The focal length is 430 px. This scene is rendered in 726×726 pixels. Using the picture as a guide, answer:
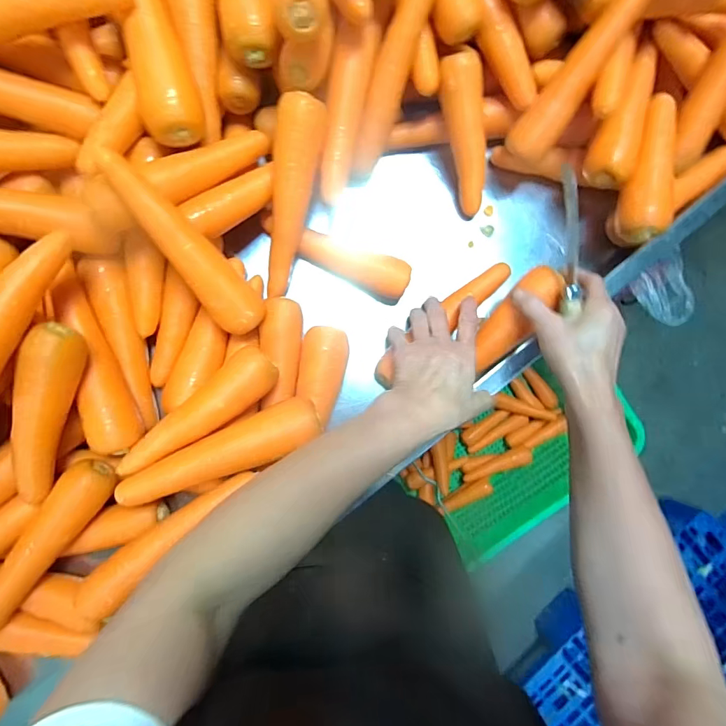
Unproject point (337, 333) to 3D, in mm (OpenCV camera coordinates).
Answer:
(-27, -31, 453)

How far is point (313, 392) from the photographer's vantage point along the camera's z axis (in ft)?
1.463

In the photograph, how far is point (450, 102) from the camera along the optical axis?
44.0cm

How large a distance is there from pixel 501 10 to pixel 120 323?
1.587 feet

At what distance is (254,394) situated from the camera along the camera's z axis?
0.411 meters

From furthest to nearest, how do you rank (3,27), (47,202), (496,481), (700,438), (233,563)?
(700,438)
(496,481)
(47,202)
(3,27)
(233,563)

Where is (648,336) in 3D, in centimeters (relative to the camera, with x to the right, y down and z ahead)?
(88.0, -8.1, 131.9)

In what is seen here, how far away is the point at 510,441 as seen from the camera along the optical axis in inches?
49.52

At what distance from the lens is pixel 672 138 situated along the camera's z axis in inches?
17.69

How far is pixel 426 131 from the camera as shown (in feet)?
1.587

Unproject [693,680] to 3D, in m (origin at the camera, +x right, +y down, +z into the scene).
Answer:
(0.213, 0.205, 0.276)

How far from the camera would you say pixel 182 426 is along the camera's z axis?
404mm

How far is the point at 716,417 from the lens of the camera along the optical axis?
1.354 metres

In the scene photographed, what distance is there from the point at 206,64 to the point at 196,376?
29.8cm

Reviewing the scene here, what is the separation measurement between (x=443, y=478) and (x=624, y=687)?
89.4 cm

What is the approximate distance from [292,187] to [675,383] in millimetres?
1421

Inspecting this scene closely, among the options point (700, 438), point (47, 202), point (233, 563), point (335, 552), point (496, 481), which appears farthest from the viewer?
point (700, 438)

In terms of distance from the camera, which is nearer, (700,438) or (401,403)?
(401,403)

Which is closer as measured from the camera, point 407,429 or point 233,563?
point 233,563

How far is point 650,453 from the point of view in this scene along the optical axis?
1359 mm

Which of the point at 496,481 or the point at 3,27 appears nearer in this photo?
the point at 3,27

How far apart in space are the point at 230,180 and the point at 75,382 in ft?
0.780

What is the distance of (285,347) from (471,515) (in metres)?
0.898
